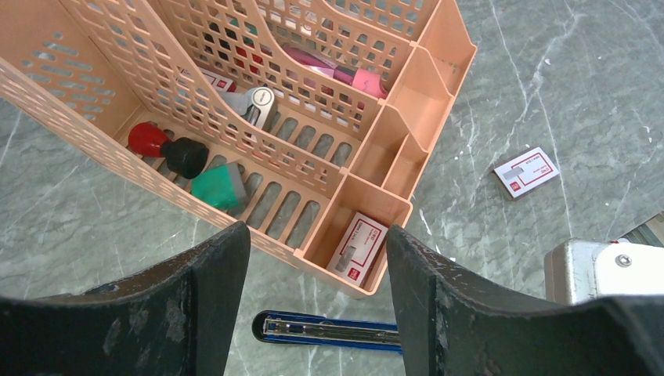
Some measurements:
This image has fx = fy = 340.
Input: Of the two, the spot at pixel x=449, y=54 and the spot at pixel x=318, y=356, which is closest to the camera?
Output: The spot at pixel x=318, y=356
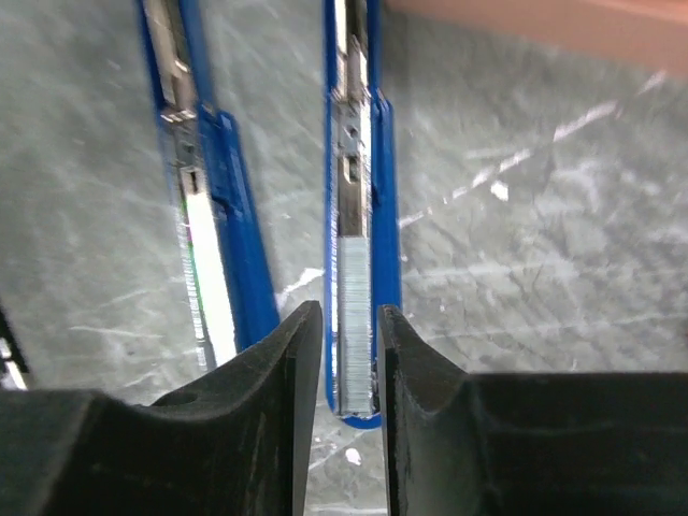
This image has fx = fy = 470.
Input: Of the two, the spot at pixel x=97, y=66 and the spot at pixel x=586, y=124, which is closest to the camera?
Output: The spot at pixel x=586, y=124
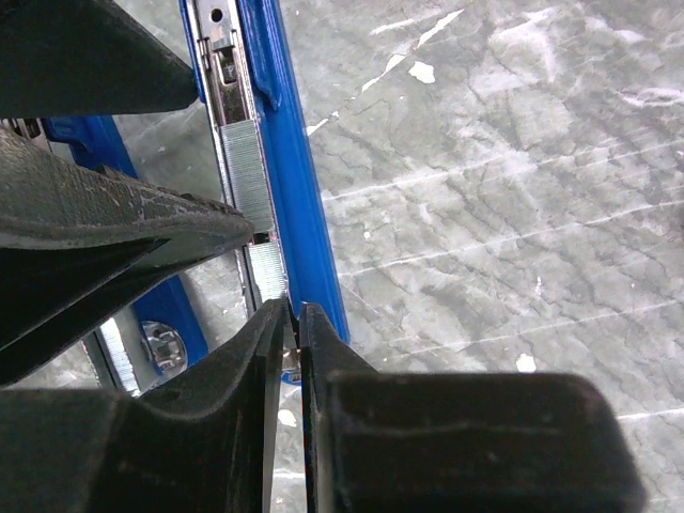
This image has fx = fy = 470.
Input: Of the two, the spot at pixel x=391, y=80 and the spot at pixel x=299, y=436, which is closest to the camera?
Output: The spot at pixel x=391, y=80
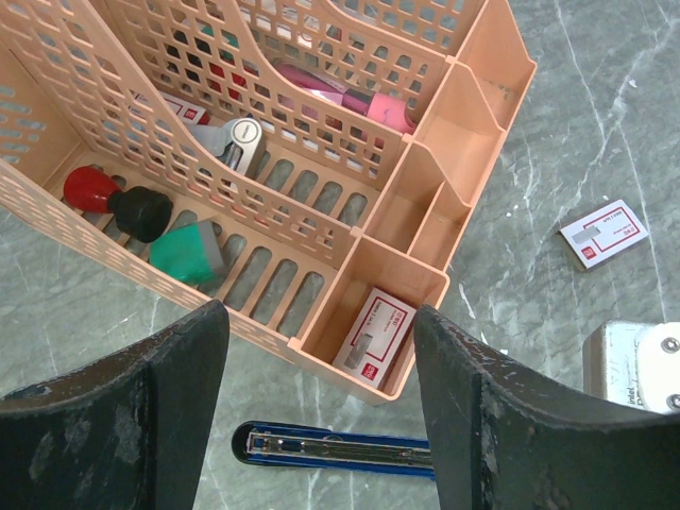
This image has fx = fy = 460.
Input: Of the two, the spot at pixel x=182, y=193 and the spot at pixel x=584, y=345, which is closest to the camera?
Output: The spot at pixel x=584, y=345
